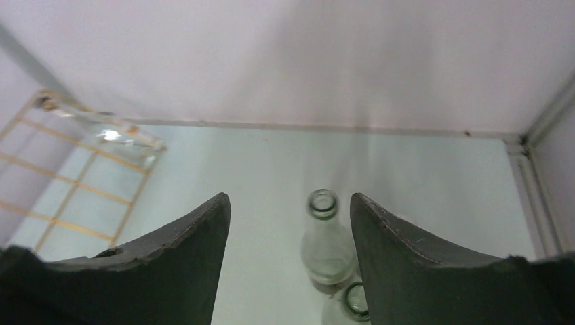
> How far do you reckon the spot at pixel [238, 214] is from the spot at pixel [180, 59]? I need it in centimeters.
~37.0 centimeters
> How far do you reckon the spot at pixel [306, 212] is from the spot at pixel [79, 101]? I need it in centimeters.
~75.2 centimeters
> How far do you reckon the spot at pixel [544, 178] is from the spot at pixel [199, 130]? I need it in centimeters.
~81.0 centimeters
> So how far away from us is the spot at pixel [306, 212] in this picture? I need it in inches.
~24.3 inches
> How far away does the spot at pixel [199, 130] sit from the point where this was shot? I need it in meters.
~0.799 meters
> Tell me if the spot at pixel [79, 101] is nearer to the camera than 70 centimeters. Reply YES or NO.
NO
